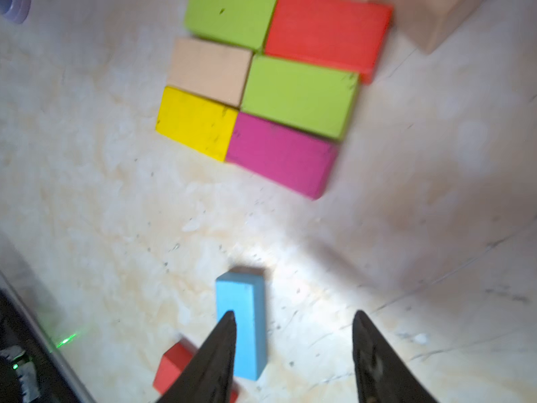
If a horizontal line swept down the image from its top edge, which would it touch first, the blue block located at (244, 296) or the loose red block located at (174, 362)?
The blue block.
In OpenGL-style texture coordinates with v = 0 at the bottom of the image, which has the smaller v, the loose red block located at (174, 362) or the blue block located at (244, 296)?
The loose red block.
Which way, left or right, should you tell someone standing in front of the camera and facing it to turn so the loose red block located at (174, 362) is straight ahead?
Right.
